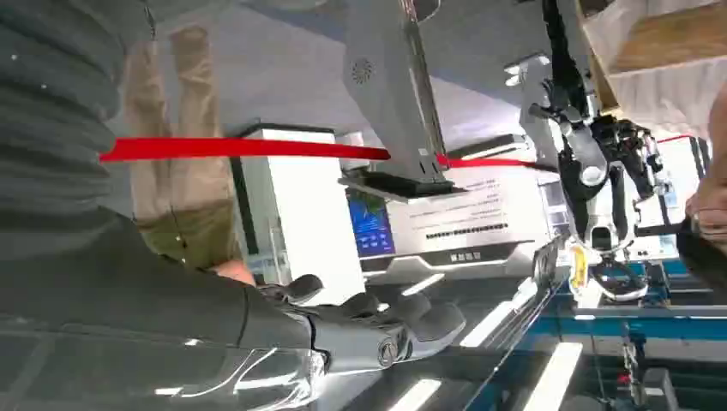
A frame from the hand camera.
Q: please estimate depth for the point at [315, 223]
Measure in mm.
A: 3535 millimetres
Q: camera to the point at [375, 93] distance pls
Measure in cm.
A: 135.6 centimetres
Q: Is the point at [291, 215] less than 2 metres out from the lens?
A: no
